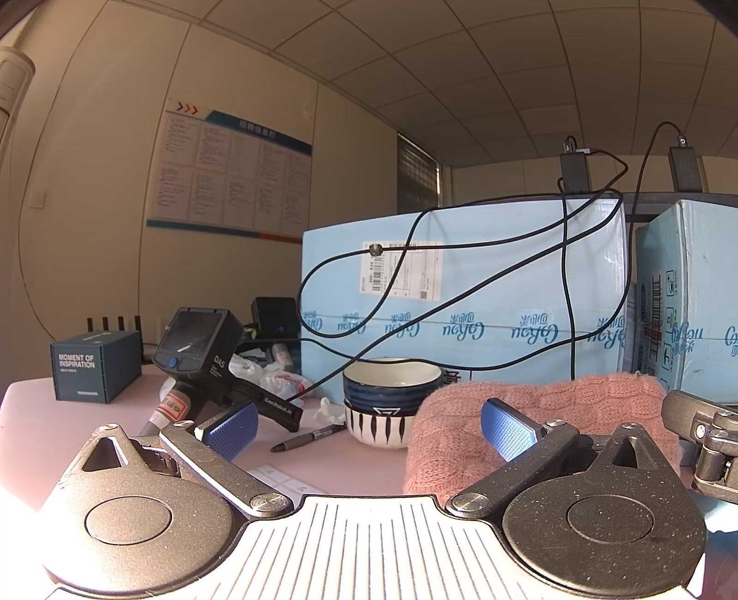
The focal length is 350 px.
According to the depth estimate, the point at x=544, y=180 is 333 centimeters from the camera.
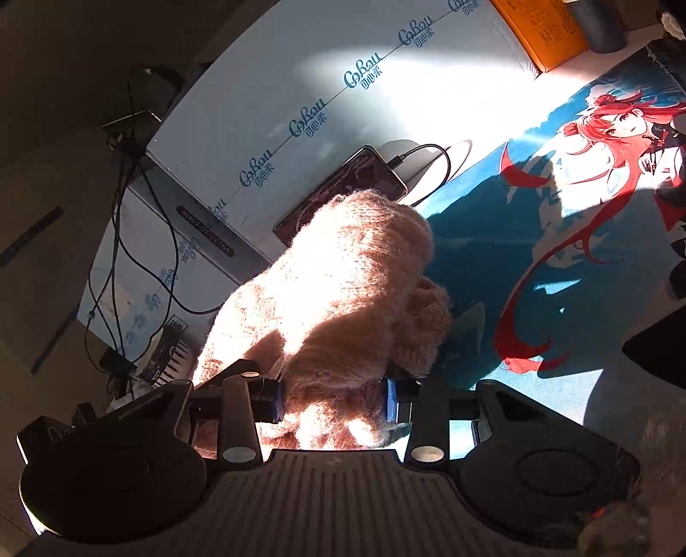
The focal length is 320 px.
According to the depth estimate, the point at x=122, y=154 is 43 centimeters from the camera.
